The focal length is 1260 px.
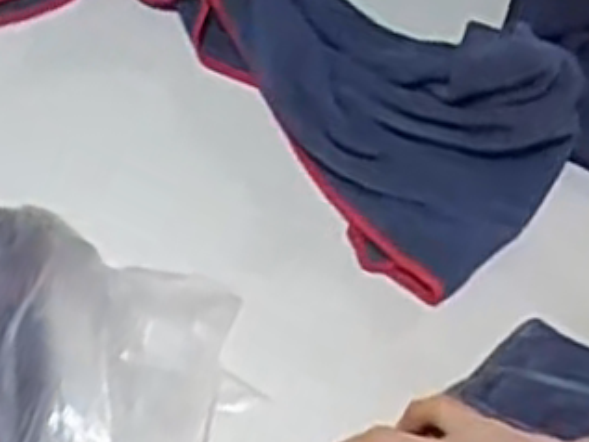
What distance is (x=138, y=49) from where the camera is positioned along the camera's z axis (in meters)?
0.754

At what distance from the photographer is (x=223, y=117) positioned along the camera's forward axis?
2.372 feet

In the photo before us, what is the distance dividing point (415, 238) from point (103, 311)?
0.165 metres

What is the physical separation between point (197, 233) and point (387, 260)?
10.7cm

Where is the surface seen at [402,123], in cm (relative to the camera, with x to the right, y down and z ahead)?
(5.8, -5.3, 67.9)

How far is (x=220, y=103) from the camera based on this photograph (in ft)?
2.389

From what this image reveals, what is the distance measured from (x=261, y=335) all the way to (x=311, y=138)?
0.118 meters

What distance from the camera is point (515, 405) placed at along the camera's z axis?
554mm

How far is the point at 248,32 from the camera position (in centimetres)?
73.2

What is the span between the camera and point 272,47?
725mm

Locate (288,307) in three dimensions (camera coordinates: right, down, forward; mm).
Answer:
(-3, 45, 655)

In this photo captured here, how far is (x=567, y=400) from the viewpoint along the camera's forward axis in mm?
551

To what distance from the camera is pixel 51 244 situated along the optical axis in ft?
1.978

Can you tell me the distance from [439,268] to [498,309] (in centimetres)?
3.9

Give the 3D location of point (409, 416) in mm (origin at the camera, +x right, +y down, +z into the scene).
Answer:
(54, 92, 589)

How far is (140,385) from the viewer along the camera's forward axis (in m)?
0.594
